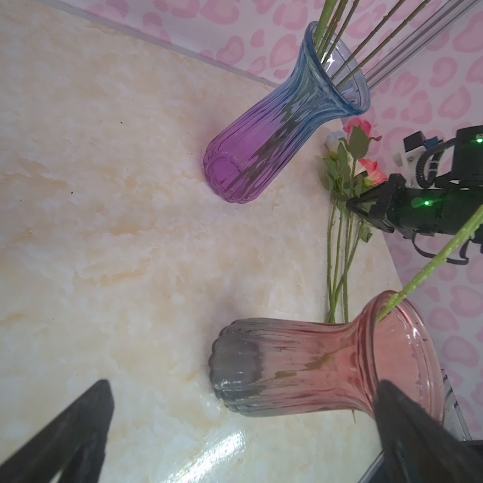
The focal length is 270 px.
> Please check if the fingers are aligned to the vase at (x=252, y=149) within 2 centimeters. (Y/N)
N
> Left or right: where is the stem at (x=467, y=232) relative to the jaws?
right
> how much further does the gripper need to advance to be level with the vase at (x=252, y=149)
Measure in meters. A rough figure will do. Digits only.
0.31
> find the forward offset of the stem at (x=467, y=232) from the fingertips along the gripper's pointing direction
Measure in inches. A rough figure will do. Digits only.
4
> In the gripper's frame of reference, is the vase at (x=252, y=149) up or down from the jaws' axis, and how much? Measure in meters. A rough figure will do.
0.03 up
